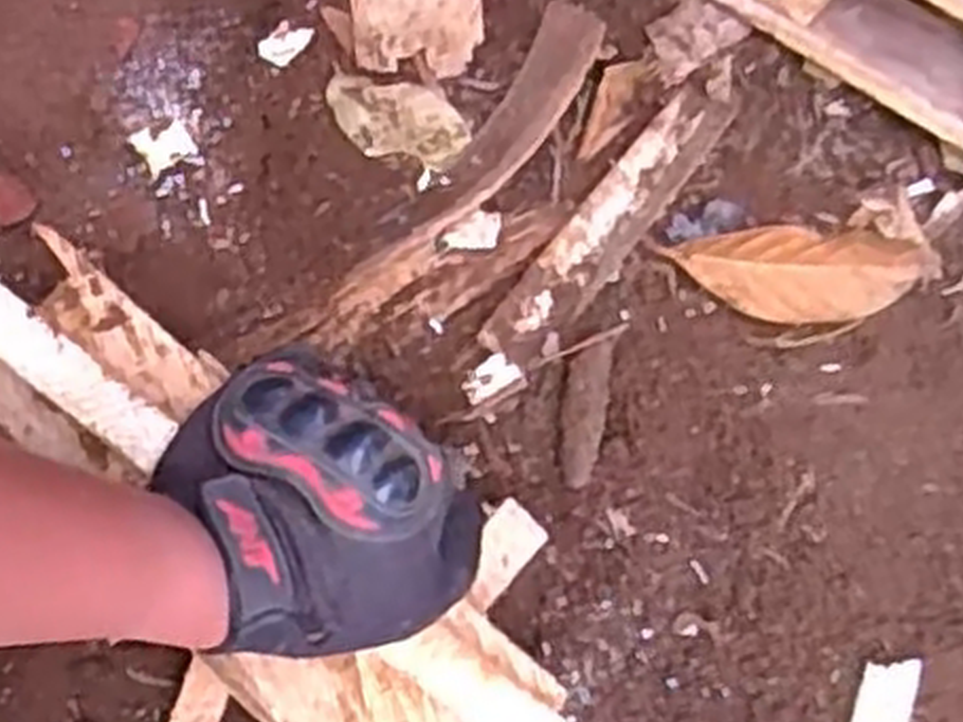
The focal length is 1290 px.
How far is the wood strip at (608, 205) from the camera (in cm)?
66.2
